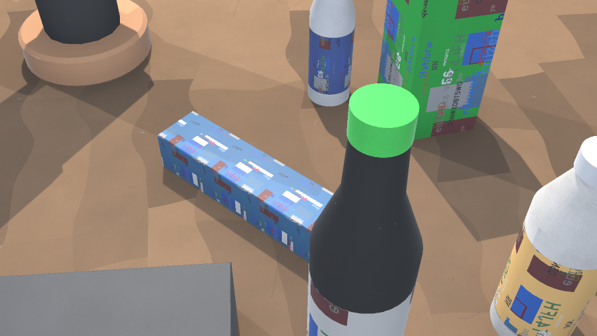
spatial distance the bottle at (368, 225) to the box at (244, 180): 0.220 m
farther one between the bottle at (368, 225) and the box at (244, 180): the box
lens-to-spot at (113, 175) distance: 0.565 m
